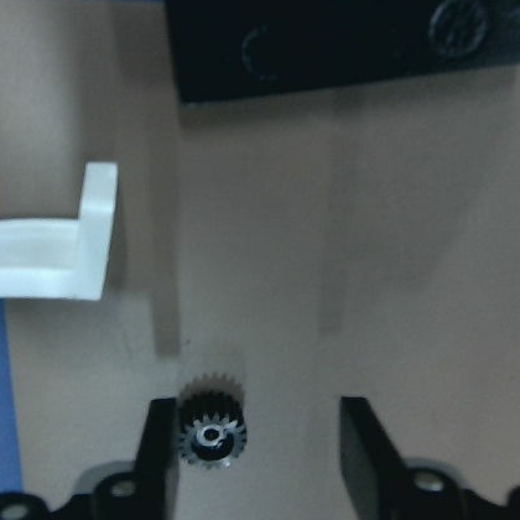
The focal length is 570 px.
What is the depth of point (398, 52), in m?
0.135
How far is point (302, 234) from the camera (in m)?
0.163
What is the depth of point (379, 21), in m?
0.132
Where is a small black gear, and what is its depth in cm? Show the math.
Location: (212, 415)
Endpoints: (212, 391), (212, 467)
Apparent size = 467 - 391 = 76 px
True size ≈ 2.3 cm
Depth = focal length * true size / apparent size = 570 * 2.3 / 76 = 17.2 cm
